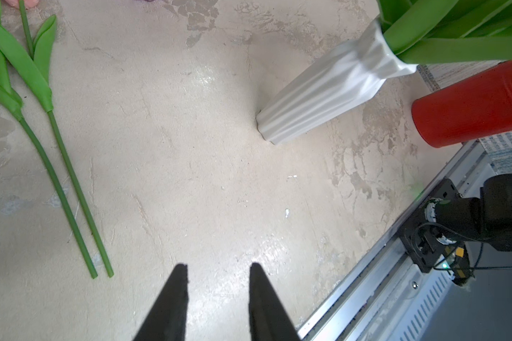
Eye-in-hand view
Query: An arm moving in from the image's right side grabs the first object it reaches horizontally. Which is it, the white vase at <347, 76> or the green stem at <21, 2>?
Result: the white vase
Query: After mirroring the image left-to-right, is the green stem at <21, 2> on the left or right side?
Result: right
